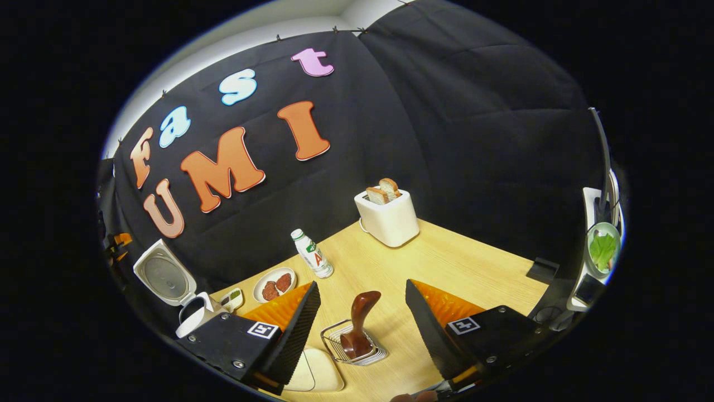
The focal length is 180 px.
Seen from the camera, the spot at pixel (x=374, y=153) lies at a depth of 32 in.
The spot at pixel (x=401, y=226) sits 20 in from the camera.
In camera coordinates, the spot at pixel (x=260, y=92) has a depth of 22 in.
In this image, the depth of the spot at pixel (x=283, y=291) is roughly 19 in.
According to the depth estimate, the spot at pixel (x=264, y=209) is 28 in from the camera.
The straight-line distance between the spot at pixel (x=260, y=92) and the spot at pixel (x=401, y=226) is 34 in.
